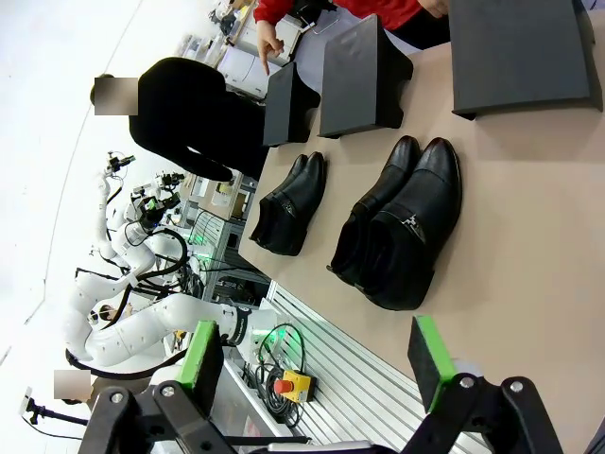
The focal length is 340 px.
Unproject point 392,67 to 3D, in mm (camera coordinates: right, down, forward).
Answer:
(179, -331, 614)

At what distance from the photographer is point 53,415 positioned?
1.503 feet

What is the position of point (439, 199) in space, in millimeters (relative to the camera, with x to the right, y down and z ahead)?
(193, -49, 460)

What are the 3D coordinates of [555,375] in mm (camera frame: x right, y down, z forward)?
(279, 157, 281)

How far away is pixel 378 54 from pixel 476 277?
448mm

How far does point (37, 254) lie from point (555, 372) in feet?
17.643

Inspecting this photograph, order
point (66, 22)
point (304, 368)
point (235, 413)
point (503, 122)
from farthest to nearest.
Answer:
point (66, 22) > point (235, 413) > point (304, 368) > point (503, 122)

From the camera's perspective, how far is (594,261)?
0.277 m

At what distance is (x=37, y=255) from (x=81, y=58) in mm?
2824

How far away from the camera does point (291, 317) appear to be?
3.499 feet

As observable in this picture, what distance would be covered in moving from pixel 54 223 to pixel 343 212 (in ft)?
15.661

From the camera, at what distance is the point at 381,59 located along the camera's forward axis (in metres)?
0.592

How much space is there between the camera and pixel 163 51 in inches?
156.66

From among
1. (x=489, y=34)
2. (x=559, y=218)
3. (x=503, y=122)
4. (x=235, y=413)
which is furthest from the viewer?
(x=235, y=413)

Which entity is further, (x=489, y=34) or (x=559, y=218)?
(x=489, y=34)

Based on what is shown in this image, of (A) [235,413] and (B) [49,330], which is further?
(B) [49,330]

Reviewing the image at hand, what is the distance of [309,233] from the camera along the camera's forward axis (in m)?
0.833

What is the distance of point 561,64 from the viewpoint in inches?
11.14

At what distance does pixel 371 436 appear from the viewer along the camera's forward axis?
63.9 cm

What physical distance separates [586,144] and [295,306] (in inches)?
35.83

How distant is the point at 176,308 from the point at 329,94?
0.723m

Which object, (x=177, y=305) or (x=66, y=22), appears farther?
(x=66, y=22)

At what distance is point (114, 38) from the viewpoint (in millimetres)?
3638
